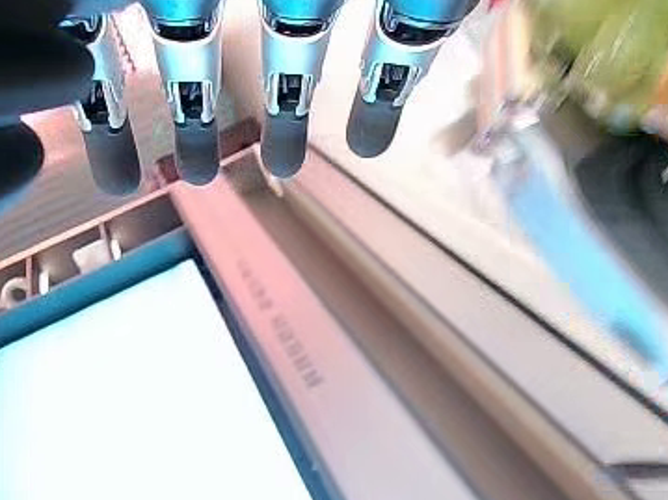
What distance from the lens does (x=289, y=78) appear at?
6.15 inches

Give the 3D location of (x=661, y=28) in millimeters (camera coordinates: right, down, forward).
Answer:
(98, -66, 204)

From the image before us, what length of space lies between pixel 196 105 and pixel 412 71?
0.06 m

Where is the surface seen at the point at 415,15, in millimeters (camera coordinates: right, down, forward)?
(15, -44, 121)

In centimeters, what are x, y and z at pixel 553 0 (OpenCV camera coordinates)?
(7.2, -8.2, 22.1)

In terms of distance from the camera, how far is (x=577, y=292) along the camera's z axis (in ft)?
0.73

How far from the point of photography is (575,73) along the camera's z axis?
0.711 ft

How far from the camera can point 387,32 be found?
0.14 m

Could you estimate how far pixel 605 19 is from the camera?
0.21 meters

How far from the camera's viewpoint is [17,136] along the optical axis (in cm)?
5.8

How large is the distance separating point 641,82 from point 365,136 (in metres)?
0.09

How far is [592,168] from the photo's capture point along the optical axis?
21.0 cm

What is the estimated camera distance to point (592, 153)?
212 millimetres

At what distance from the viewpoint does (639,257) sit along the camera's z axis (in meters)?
0.20
